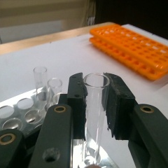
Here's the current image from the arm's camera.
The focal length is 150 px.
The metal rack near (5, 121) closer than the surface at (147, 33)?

Yes

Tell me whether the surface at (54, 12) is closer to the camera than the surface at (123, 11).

No

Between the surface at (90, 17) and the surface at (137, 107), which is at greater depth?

surface at (90, 17)

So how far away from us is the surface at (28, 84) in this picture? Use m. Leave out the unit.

0.311

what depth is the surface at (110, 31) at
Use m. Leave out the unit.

0.462

